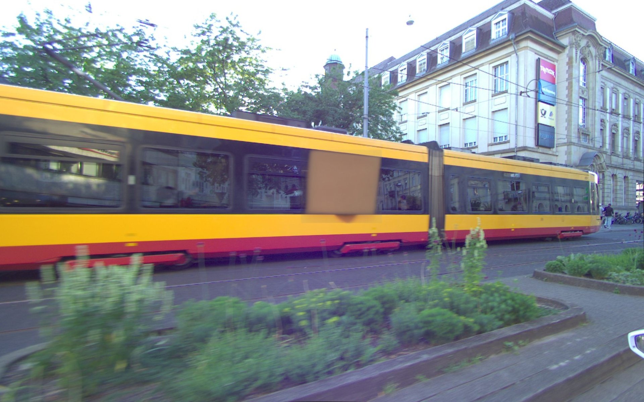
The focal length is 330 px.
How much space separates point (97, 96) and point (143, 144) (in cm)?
110

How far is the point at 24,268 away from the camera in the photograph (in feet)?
21.2

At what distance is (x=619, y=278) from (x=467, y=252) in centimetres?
279

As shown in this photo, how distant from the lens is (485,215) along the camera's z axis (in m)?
12.0

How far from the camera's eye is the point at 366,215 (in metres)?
9.21

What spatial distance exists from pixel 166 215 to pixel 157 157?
1.12 meters

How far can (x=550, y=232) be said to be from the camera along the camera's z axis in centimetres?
1542

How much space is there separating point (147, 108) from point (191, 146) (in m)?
1.04

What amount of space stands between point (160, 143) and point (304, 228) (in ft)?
12.0

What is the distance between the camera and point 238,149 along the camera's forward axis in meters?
7.40

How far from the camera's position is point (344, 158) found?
8.78 m

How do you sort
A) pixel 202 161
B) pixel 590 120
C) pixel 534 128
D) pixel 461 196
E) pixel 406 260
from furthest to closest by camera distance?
pixel 590 120 → pixel 534 128 → pixel 461 196 → pixel 202 161 → pixel 406 260

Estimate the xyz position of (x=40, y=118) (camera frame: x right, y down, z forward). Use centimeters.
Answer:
(-484, -139, 562)

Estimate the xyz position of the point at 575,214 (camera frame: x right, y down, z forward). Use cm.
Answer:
(1182, 49, 1553)

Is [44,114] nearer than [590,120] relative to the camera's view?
Yes

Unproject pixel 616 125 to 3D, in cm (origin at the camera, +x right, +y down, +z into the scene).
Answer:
(3493, -900, 3951)

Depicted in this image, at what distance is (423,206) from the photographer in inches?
408

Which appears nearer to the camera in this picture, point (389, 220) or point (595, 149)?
point (389, 220)

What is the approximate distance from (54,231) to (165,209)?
178 cm

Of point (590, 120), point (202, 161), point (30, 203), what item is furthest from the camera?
point (590, 120)

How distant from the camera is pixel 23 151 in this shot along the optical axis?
5515 mm

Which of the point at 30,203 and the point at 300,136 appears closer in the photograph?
the point at 30,203

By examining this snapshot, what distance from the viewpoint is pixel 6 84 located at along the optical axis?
5450 mm
